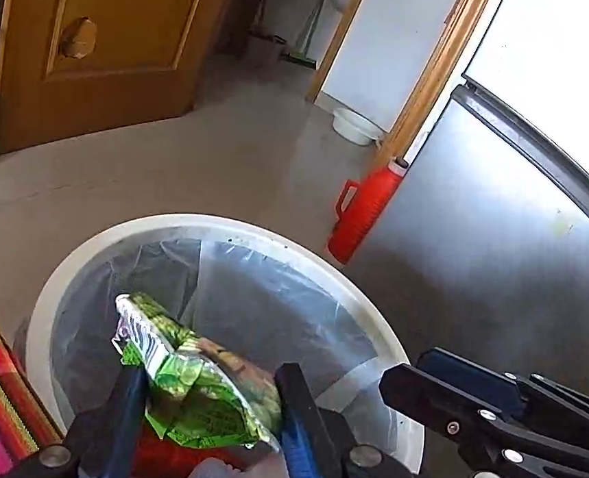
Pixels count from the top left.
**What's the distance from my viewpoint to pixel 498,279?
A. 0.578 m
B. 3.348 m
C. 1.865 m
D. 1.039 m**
A.

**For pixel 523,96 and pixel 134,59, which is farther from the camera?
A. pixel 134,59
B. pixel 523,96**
A.

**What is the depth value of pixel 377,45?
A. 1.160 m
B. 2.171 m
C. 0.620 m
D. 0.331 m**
B.

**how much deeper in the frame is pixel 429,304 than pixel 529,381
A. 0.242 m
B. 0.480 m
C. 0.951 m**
B.

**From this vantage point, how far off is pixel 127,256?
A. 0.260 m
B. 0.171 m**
A.

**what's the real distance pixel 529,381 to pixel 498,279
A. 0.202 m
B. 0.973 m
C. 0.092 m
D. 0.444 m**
D.

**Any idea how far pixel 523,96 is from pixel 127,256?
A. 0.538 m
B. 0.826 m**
A.

